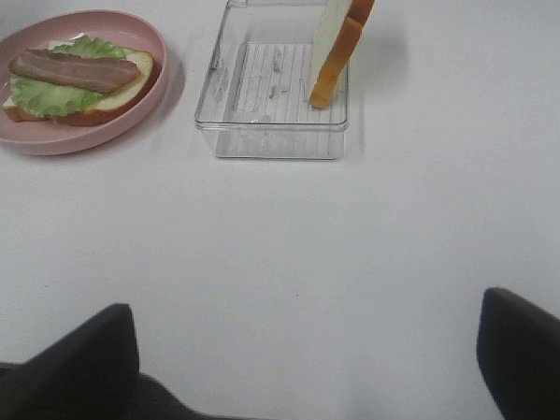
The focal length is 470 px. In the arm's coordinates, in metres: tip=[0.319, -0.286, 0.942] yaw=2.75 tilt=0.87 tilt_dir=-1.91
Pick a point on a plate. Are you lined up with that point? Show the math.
Plate: at (49, 137)
Where the gripper would land, going straight down: (310, 412)
Offset right in the picture ≈ -0.243 m
Offset up in the picture ≈ 0.246 m
Picture right, in the arm's axes = (cos(yaw), sin(yaw)) = (cos(2.75), sin(2.75)) = (-0.924, 0.382)
Picture up, in the arm's axes = (-sin(yaw), cos(yaw)) = (-0.382, -0.924)
Move = offset right × picture right + offset up × picture up = -0.243 × (-0.924, 0.382) + 0.246 × (-0.382, -0.924) = (0.131, -0.320) m
Target = tip + move = (0.319, -0.286) + (0.131, -0.320) = (0.450, -0.606) m
Length of the move = √(0.131² + (-0.320)²) = 0.346 m
Lined up (within 0.02 m)? 0.346 ≥ 0.02, so no
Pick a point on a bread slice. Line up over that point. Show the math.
Bread slice: at (343, 19)
Where the gripper would land, going straight down: (310, 412)
Offset right in the picture ≈ 0.034 m
Offset up in the picture ≈ 0.290 m
Picture right, in the arm's axes = (cos(yaw), sin(yaw)) = (cos(2.75), sin(2.75)) = (-0.924, 0.382)
Picture up, in the arm's axes = (-sin(yaw), cos(yaw)) = (-0.382, -0.924)
Move = offset right × picture right + offset up × picture up = 0.034 × (-0.924, 0.382) + 0.290 × (-0.382, -0.924) = (-0.142, -0.255) m
Target = tip + move = (0.319, -0.286) + (-0.142, -0.255) = (0.177, -0.541) m
Length of the move = √((-0.142)² + (-0.255)²) = 0.292 m
Already lined up (within 0.02 m)? 0.292 ≥ 0.02, so no
